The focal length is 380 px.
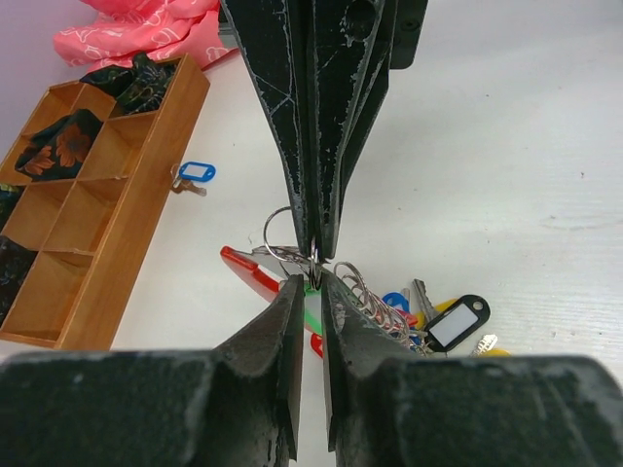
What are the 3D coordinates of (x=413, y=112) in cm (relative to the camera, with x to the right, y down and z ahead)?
(8.8, -11.0, 34.7)

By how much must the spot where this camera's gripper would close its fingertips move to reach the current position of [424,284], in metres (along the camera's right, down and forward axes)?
(0.079, 0.018, 0.123)

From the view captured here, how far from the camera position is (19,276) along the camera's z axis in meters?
0.36

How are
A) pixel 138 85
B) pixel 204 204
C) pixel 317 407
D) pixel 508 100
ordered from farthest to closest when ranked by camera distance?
pixel 138 85
pixel 204 204
pixel 508 100
pixel 317 407

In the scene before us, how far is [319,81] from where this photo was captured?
104mm

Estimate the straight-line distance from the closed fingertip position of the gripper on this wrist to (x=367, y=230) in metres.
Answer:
0.17

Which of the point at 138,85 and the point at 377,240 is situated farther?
the point at 138,85

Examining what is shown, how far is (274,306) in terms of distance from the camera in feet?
0.35

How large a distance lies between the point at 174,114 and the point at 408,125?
0.845 ft

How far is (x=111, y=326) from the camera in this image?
0.35 m

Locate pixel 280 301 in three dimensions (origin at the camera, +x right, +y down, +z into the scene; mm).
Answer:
(-11, 20, 113)

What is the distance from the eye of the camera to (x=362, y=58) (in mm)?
100

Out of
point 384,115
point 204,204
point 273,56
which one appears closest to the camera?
point 273,56

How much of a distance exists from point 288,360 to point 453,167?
10.51 inches

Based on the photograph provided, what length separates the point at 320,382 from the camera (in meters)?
0.27

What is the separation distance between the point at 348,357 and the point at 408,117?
31.3cm

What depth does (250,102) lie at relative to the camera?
43.7 cm

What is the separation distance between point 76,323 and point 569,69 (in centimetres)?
46.3

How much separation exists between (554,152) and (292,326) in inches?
10.83

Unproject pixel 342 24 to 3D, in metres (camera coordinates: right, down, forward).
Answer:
(0.006, -0.053, 0.095)

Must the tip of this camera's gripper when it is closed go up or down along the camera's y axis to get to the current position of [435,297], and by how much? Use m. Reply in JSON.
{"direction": "down", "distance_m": 0.026}

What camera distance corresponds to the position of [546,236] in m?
0.26

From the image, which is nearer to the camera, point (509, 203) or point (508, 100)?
point (509, 203)

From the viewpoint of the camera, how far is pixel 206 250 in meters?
0.36

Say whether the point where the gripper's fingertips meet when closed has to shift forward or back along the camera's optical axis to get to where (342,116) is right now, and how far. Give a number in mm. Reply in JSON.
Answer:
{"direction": "back", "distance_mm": 40}

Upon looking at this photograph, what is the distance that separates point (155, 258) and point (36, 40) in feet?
1.42

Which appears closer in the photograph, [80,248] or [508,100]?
[508,100]
